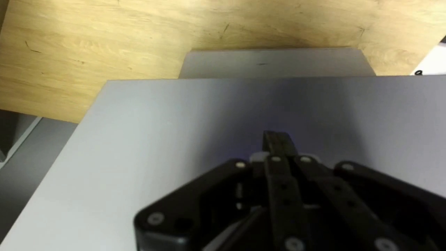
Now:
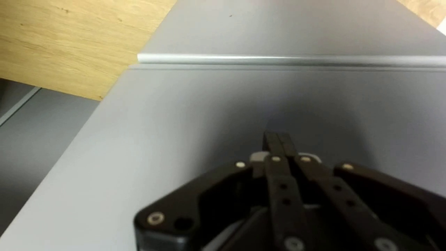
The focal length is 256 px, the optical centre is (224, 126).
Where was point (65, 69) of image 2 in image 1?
[81, 106]
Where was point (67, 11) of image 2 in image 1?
[82, 62]
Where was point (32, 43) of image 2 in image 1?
[52, 87]
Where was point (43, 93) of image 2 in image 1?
hidden
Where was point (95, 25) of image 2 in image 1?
[109, 73]
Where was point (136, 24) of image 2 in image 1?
[145, 71]
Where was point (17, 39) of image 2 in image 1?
[38, 84]
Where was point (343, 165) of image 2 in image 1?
on the gripper
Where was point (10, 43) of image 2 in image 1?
[32, 87]
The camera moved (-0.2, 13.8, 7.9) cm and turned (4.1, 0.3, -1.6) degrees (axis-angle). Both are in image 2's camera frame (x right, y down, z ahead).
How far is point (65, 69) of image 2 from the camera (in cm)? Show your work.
In image 1: (81, 106)
Lens distortion: small
Corrected for the turn = (81, 106) rotated by (-4.1, -0.3, 1.6) degrees = (80, 120)
Disparity in y = 120 - 69 = 51 px
Pixels from centre = 120 - 126 = -6 px
Depth = (focal length × move down - pixels from centre × move ahead) / disparity = (256 × 13.8 - (-6) × 7.9) / 51 = (3532.8 - (-47.4)) / 51 = 3580.2 / 51 = 70.2 cm
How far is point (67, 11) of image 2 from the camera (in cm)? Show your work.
In image 1: (82, 62)
Lens distortion: small
Corrected for the turn = (82, 62) rotated by (-4.1, -0.3, 1.6) degrees = (84, 77)
Disparity in y = 77 - 11 = 66 px
Pixels from centre = 77 - 126 = -49 px
Depth = (focal length × move down - pixels from centre × move ahead) / disparity = (256 × 13.8 - (-49) × 7.9) / 66 = (3532.8 - (-387.1)) / 66 = 3919.9 / 66 = 59.4 cm
